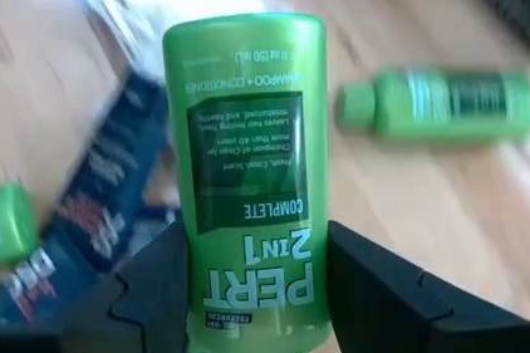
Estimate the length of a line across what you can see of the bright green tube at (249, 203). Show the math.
Physical size ~ 3.2 cm
Edges: (181, 206), (327, 200)
Apparent size = sqrt((327 - 181)**2 + (206 - 200)**2) = 146 px
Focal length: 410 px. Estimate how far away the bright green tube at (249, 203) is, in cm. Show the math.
Depth = focal length * physical size / apparent size = 410 * 3.2 / 146 = 9.0 cm
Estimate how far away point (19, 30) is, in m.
0.244
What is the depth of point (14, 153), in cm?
22.5
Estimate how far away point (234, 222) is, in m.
0.084
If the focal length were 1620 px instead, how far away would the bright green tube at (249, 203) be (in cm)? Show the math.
Depth = focal length * physical size / apparent size = 1620 * 3.2 / 146 = 35.5 cm
